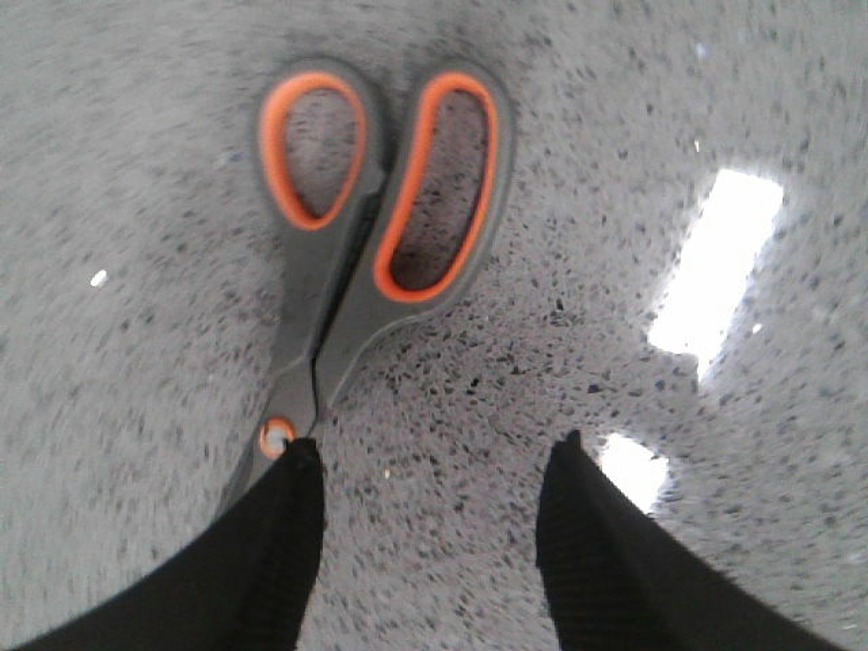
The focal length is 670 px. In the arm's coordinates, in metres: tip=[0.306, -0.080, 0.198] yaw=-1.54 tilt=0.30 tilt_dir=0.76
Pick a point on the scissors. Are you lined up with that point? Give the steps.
Scissors: at (339, 308)
Going straight down, the gripper lands at: (483, 374)
Error right in the picture ≈ -0.042 m
Error up in the picture ≈ 0.018 m
Picture right, in the arm's axes = (cos(yaw), sin(yaw)) = (cos(-1.54), sin(-1.54)) = (0.031, -1.000)
Picture up, in the arm's axes = (-sin(yaw), cos(yaw)) = (1.000, 0.031)
Move = error right · picture right + error up · picture up = -0.042 · (0.031, -1.000) + 0.018 · (1.000, 0.031) = (0.017, 0.043) m
New position = tip + move = (0.306, -0.080) + (0.017, 0.043) = (0.323, -0.037) m
Length of the move = √(0.017² + 0.043²) = 0.046 m
Lined up (within 0.02 m)? 0.046 ≥ 0.02, so no
